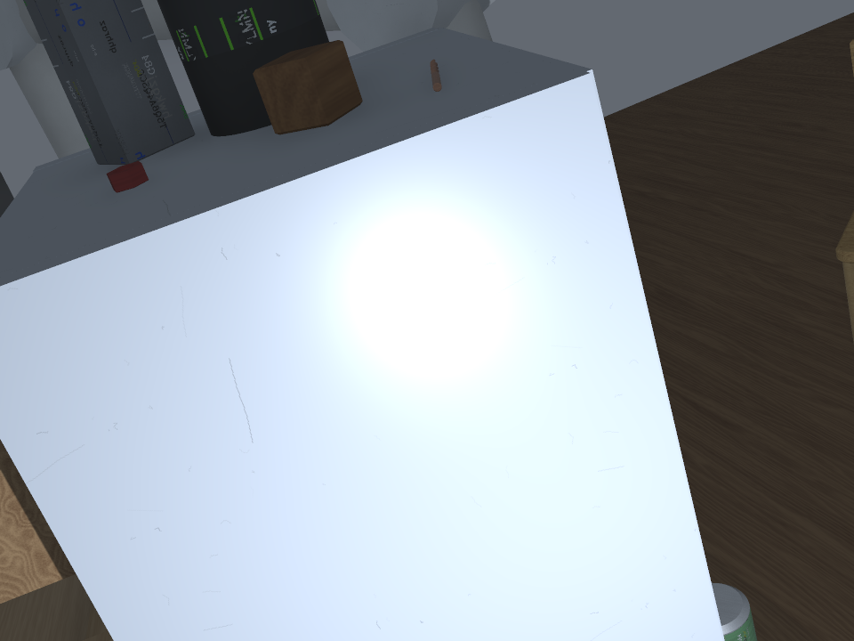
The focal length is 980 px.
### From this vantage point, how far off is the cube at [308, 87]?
439 mm

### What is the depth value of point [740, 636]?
681 mm

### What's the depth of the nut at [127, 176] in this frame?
450 mm

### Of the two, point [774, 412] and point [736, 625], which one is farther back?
Point [774, 412]

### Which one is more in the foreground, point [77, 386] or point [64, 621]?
Point [77, 386]

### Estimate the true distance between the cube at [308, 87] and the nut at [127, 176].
93 mm

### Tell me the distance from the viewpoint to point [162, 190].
427 mm

